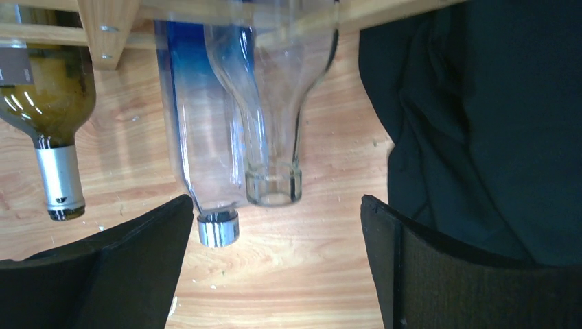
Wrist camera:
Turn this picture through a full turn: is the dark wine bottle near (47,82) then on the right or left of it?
left
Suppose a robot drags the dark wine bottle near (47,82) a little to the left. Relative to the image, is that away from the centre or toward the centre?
away from the centre
